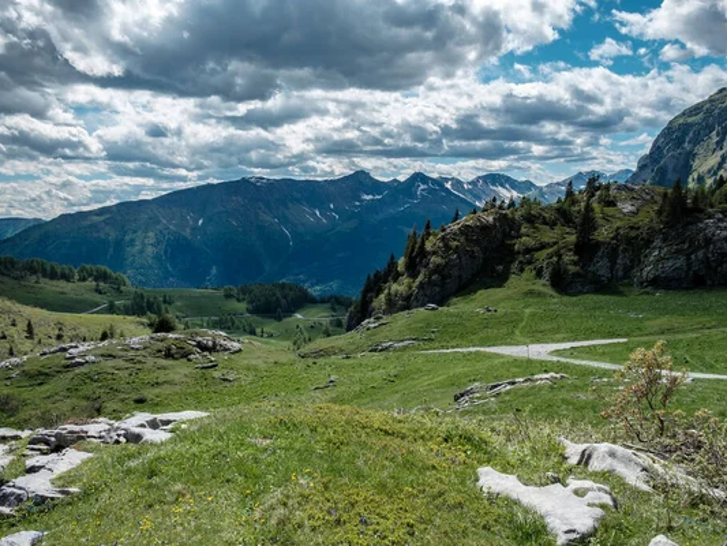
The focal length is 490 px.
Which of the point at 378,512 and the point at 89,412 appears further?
the point at 89,412

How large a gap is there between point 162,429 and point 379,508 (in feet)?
52.9

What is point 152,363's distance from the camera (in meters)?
72.0

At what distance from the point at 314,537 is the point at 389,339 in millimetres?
66486

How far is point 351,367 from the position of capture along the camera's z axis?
60987mm

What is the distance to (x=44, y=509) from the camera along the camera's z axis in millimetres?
15496

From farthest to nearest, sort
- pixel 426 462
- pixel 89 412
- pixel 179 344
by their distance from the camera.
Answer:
pixel 179 344, pixel 89 412, pixel 426 462

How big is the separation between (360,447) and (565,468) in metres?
6.63

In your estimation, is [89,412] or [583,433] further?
[89,412]

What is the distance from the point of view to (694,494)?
13.8 m

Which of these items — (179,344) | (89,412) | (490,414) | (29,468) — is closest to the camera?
(29,468)

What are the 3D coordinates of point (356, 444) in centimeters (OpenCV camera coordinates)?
(-23, 591, 1678)

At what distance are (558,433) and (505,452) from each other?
5316mm

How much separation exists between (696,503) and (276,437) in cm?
1324

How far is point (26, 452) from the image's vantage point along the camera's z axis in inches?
911

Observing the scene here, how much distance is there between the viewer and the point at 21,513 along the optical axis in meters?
15.5

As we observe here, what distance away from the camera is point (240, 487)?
1405cm

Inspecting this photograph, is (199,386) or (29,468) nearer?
(29,468)

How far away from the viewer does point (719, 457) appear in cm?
1439

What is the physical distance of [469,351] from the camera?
5935cm

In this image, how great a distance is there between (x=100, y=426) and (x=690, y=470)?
90.4 ft

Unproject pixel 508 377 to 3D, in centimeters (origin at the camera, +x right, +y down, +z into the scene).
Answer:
(1174, 851, 3934)

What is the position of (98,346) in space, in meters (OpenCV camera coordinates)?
(-42.83, 11.91, 79.61)
